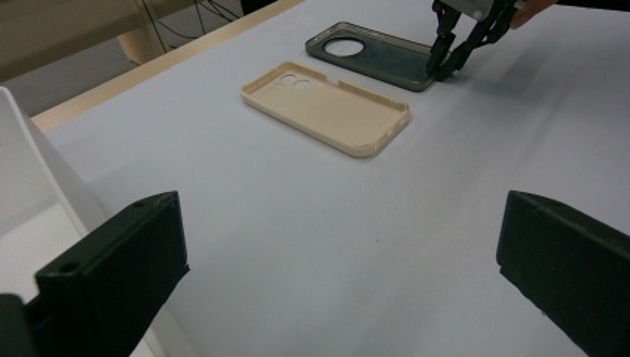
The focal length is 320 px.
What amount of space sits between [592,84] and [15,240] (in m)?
0.532

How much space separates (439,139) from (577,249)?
0.759ft

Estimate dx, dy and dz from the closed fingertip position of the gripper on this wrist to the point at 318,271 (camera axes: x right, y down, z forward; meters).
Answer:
(-0.007, 0.053, 0.097)

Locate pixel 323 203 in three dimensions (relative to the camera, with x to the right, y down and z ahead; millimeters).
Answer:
(7, 18, 248)

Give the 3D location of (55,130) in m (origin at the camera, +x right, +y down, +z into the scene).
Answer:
(-0.282, -0.053, 0.348)

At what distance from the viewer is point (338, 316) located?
0.190m

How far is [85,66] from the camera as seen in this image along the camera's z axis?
2021 mm

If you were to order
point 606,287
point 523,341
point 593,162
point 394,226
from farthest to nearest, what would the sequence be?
point 593,162, point 394,226, point 523,341, point 606,287

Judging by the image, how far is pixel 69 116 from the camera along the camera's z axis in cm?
40.1

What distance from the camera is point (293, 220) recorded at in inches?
9.39

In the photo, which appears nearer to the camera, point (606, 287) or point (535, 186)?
point (606, 287)

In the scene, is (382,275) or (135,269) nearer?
(135,269)

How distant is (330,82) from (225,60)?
0.521 ft

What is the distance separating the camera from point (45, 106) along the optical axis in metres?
1.733

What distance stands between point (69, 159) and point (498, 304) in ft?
1.232

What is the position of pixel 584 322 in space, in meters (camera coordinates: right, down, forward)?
(0.055, 0.029, 0.065)

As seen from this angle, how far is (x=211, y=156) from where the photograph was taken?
295 millimetres

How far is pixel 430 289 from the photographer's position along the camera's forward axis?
0.195 meters

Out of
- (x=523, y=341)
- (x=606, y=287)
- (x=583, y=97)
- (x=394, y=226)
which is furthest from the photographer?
(x=583, y=97)

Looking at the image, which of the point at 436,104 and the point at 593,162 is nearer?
the point at 593,162

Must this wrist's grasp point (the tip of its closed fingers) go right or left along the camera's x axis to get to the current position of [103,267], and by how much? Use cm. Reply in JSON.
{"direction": "left", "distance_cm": 4.9}

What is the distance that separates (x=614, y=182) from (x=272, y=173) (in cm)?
26.1

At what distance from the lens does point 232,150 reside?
0.297 m

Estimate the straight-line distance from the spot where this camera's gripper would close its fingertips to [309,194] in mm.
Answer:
142

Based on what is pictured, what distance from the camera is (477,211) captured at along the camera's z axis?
0.230 metres

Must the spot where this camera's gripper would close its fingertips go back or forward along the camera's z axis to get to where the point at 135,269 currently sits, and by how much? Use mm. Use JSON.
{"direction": "back", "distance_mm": 45}

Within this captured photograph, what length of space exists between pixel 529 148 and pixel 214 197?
26.4 centimetres
